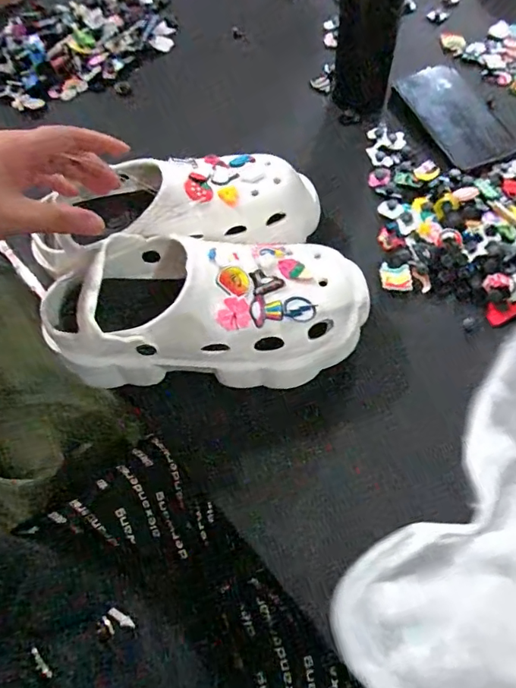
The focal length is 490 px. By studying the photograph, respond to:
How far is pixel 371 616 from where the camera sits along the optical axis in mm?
219

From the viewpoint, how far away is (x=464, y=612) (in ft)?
0.732

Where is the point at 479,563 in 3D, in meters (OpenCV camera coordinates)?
(0.111, 0.110, 0.246)

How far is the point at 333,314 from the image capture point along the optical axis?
394 mm

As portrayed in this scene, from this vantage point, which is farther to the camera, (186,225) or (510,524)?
(186,225)

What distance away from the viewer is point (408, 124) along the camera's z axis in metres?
0.560

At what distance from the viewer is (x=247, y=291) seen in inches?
15.14

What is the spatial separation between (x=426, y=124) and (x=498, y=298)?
0.230 m

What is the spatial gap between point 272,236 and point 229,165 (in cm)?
8.0

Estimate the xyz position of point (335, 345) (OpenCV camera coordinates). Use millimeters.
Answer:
(64, 2, 407)

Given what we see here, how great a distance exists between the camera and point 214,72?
30.30 inches

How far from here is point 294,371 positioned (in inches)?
16.09

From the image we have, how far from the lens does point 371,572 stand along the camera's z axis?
0.240 meters

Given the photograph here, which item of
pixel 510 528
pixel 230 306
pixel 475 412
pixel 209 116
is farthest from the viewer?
pixel 209 116

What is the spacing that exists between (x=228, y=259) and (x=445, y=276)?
0.711ft

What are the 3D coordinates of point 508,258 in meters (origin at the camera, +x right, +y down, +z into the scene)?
(0.236, -0.080, 0.464)

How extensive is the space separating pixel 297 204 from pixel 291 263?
0.082 metres

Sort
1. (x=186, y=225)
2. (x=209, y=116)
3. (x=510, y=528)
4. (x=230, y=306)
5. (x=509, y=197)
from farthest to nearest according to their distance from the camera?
(x=209, y=116), (x=509, y=197), (x=186, y=225), (x=230, y=306), (x=510, y=528)

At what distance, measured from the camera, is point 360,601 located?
222 mm

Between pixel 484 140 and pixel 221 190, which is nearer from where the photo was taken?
pixel 221 190

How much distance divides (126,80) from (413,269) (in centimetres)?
48.7

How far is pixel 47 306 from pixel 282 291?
0.197 m
